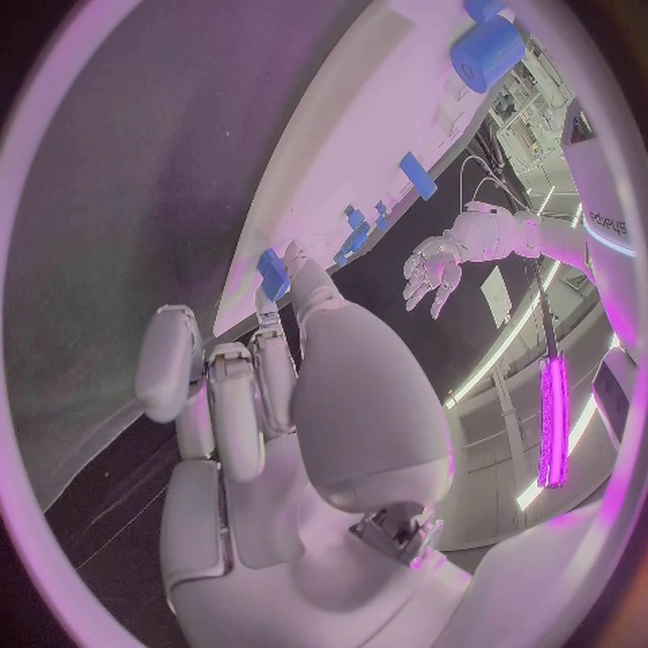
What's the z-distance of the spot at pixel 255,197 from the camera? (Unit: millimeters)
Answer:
Roughly 84 mm.
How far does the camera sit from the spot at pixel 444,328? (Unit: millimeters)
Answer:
Roughly 1015 mm.
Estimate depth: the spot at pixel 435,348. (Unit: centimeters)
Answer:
Roughly 104.1 cm.
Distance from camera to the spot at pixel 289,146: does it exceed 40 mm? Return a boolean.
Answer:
True
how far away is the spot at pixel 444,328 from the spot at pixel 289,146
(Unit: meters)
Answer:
Roughly 1.271 m.
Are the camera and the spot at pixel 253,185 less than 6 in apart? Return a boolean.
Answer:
True
